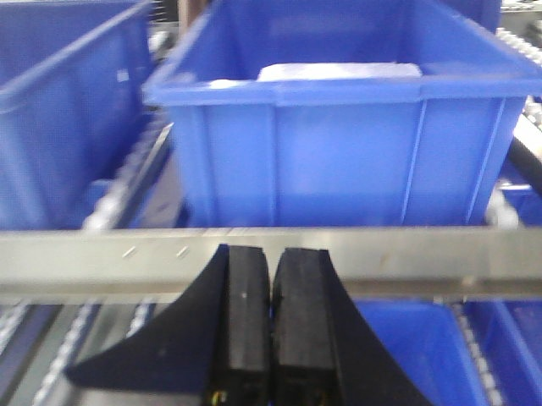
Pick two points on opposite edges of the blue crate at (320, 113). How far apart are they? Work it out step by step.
Real size ≈ 33.1 cm
Edge pixels: (167, 113), (520, 113)
Apparent size = 520 - 167 = 353 px
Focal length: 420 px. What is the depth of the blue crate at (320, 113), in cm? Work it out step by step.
Depth = focal length · real size / apparent size = 420 · 33.1 / 353 = 39.4 cm
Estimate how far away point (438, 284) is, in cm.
45.7
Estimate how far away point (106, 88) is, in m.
0.608
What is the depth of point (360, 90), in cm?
36.7
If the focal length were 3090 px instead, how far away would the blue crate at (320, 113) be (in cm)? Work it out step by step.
Depth = focal length · real size / apparent size = 3090 · 33.1 / 353 = 289.7 cm
